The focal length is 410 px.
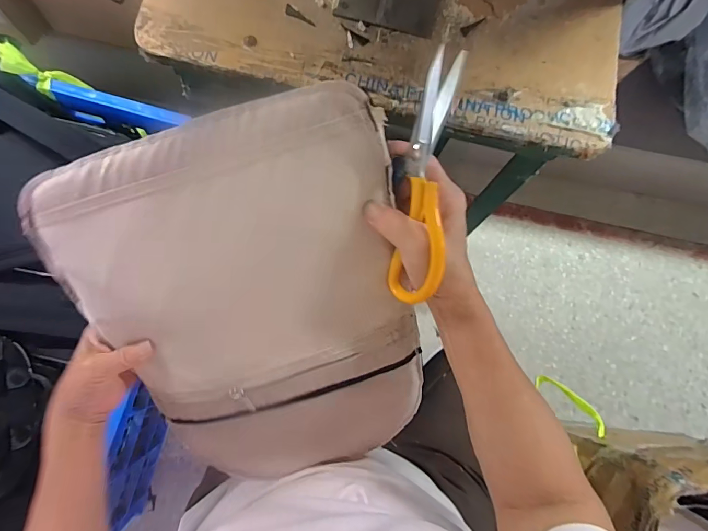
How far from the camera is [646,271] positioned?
1.293 metres

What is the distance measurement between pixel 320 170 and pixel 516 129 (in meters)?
0.225

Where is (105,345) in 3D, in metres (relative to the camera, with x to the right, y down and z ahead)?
(-0.229, 0.073, 0.354)

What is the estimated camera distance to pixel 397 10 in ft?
1.407

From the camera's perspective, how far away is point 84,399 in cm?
33.5

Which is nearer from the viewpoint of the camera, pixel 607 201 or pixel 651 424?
pixel 651 424

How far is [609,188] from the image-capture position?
4.801ft

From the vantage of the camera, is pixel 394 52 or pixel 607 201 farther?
pixel 607 201

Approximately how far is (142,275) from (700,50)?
1.151 metres

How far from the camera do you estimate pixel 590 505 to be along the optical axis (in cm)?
33.0

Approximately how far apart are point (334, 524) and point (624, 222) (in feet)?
4.955

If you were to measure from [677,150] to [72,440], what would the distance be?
167.6 cm

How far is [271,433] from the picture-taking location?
485 mm

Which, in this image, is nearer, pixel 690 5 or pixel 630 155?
pixel 690 5

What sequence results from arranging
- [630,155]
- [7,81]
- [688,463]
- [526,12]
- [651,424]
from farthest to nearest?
[630,155]
[651,424]
[7,81]
[688,463]
[526,12]

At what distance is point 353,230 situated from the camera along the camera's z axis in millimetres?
333

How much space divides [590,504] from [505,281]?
945 millimetres

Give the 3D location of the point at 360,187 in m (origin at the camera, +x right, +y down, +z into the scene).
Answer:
(0.003, -0.061, 0.321)

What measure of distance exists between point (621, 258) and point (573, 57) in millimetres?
1024

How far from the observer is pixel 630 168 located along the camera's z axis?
4.663ft

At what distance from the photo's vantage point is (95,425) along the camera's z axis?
36.2cm

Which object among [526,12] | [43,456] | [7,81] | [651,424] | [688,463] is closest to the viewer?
[43,456]

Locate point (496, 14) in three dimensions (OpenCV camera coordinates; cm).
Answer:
(14.5, -26.1, 44.7)
